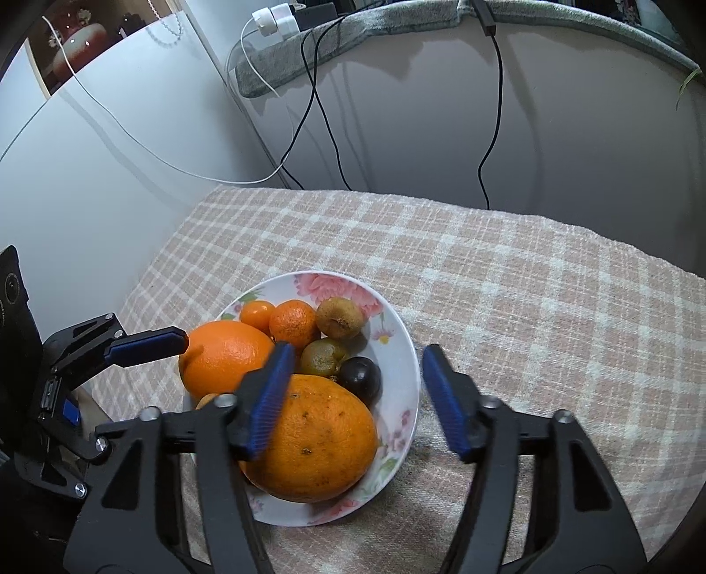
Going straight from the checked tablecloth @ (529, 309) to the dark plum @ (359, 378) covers 12.4 cm.
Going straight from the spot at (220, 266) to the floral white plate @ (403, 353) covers 25.3 cm.
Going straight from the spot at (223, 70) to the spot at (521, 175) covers 57.2 cm.
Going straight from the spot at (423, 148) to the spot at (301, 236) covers 23.5 cm.
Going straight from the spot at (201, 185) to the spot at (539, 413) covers 59.3 cm.
